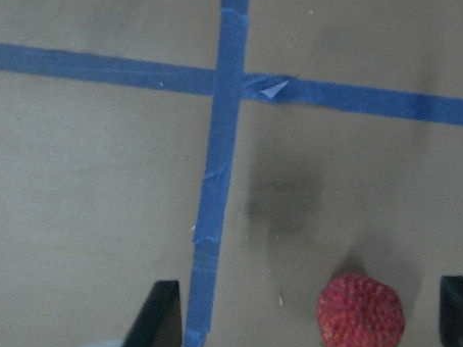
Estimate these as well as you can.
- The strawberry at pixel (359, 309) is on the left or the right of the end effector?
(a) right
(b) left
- (a)
